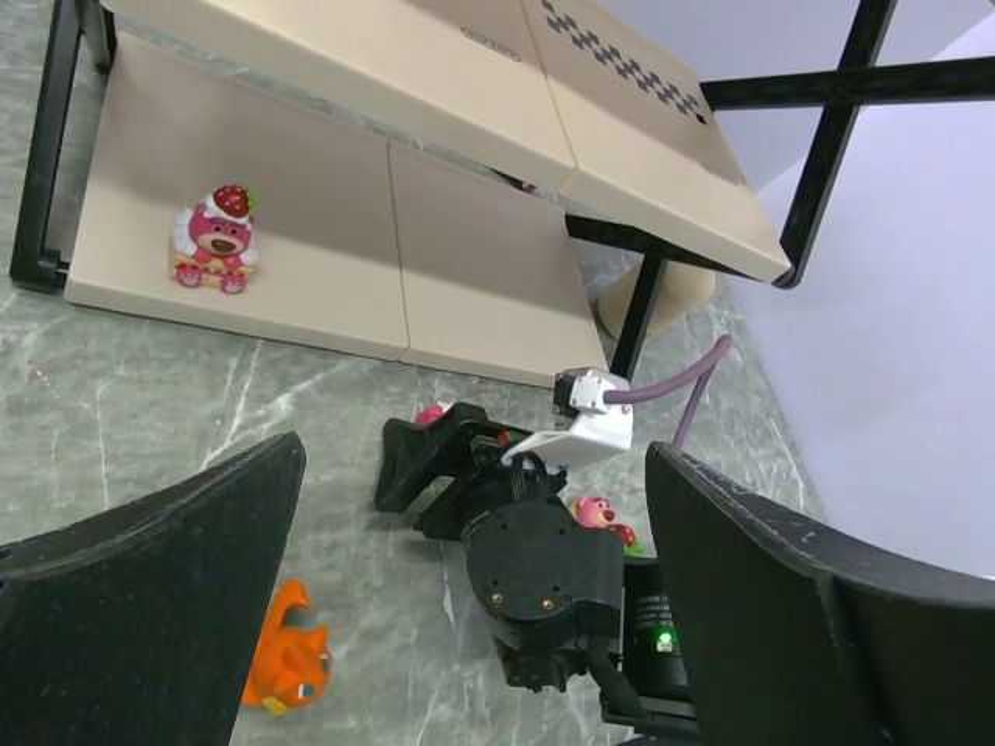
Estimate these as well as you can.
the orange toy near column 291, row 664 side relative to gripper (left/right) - Left
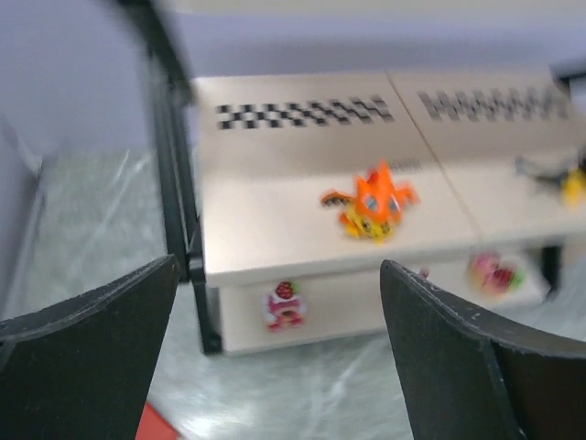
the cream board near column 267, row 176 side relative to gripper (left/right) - Left
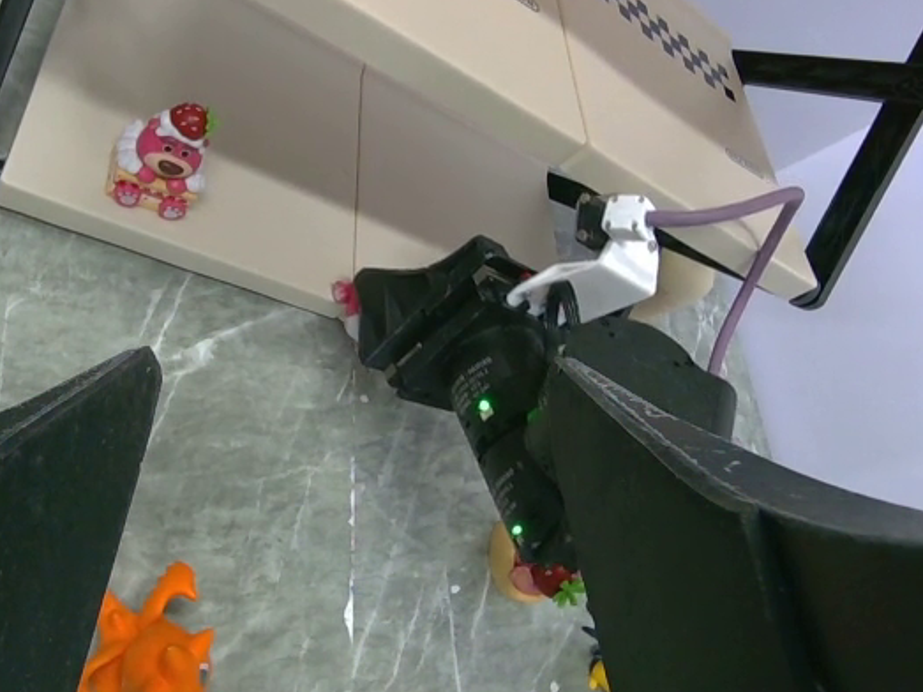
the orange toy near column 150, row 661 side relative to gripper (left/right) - Left
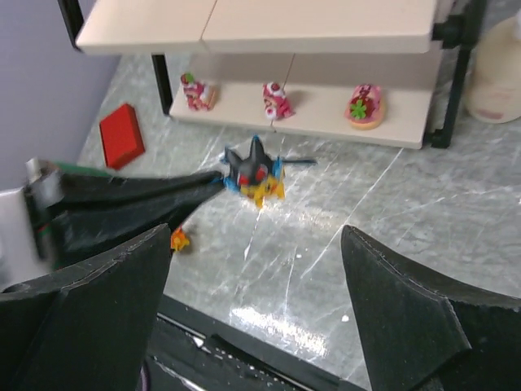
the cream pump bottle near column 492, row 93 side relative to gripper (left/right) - Right
